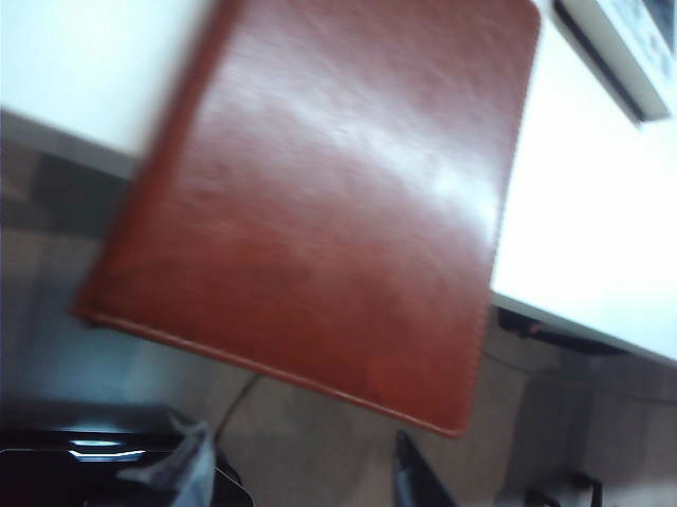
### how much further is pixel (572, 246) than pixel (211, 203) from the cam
195 millimeters

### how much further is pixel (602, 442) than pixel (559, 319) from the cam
1770 millimeters

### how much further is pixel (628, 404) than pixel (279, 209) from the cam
2166 millimeters

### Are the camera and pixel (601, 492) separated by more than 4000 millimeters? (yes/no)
no

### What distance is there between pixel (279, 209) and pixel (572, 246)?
247 millimeters

